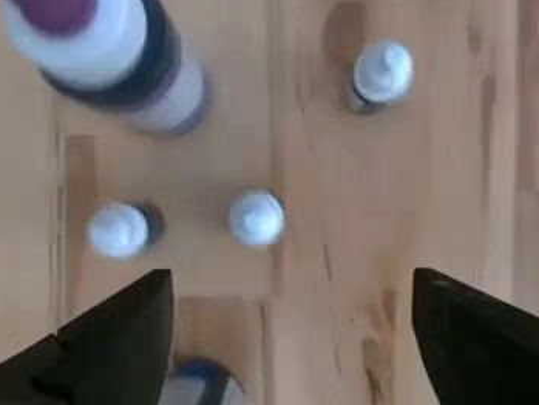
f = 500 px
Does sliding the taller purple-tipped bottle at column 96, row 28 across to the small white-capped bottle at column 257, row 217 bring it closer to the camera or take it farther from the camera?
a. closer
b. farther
b
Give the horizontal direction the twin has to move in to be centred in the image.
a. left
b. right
b
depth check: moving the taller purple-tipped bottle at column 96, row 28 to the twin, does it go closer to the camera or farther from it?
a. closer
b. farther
b
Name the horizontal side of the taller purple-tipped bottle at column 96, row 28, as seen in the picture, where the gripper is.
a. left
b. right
b
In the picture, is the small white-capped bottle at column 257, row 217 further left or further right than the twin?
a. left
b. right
b
